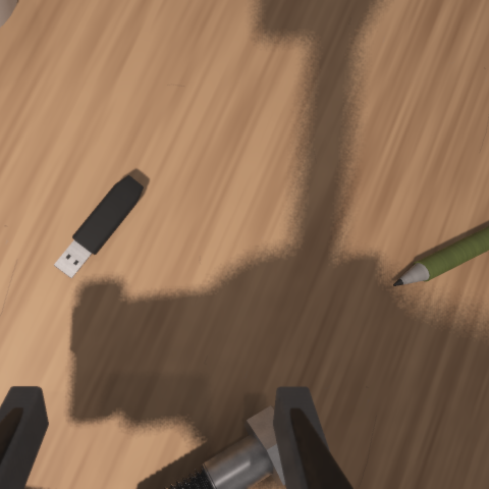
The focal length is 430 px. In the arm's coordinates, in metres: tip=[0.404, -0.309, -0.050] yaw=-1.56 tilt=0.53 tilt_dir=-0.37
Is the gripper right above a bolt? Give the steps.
Bolt: pixel (242, 459)
Going straight down, the gripper lands at: (144, 367)
Error right in the picture ≈ 0.035 m
Error up in the picture ≈ -0.031 m
Picture right, in the arm's axes = (cos(yaw), sin(yaw)) = (cos(-1.56), sin(-1.56)) = (0.011, -1.000)
Picture up, in the arm's axes = (-sin(yaw), cos(yaw)) = (1.000, 0.011)
Move = error right × picture right + error up × picture up = 0.035 × (0.011, -1.000) + (-0.031) × (1.000, 0.011) = (-0.031, -0.035) m
New position = tip + move = (0.404, -0.309) + (-0.031, -0.035) = (0.373, -0.344) m
Length of the move = √((-0.031)² + (-0.035)²) = 0.047 m
Lined up (within 0.02 m)? 0.047 ≥ 0.02, so no
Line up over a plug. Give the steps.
Plug: pixel (100, 225)
Going straight down, the gripper lands at: (144, 367)
Error right in the picture ≈ -0.017 m
Error up in the picture ≈ 0.055 m
Picture right, in the arm's axes = (cos(yaw), sin(yaw)) = (cos(-1.56), sin(-1.56)) = (0.011, -1.000)
Picture up, in the arm's axes = (-sin(yaw), cos(yaw)) = (1.000, 0.011)
Move = error right × picture right + error up × picture up = -0.017 × (0.011, -1.000) + 0.055 × (1.000, 0.011) = (0.055, 0.018) m
New position = tip + move = (0.404, -0.309) + (0.055, 0.018) = (0.459, -0.291) m
Length of the move = √(0.055² + 0.018²) = 0.058 m
Lined up before the move (within 0.02 m)? 0.058 ≥ 0.02, so no
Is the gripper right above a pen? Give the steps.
Pen: pixel (460, 251)
Going straight down, the gripper lands at: (144, 367)
Error right in the picture ≈ 0.142 m
Error up in the picture ≈ 0.046 m
Picture right, in the arm's axes = (cos(yaw), sin(yaw)) = (cos(-1.56), sin(-1.56)) = (0.011, -1.000)
Picture up, in the arm's axes = (-sin(yaw), cos(yaw)) = (1.000, 0.011)
Move = error right × picture right + error up × picture up = 0.142 × (0.011, -1.000) + 0.046 × (1.000, 0.011) = (0.048, -0.141) m
New position = tip + move = (0.404, -0.309) + (0.048, -0.141) = (0.452, -0.450) m
Length of the move = √(0.048² + (-0.141)²) = 0.149 m
Lined up (within 0.02 m)? 0.149 ≥ 0.02, so no
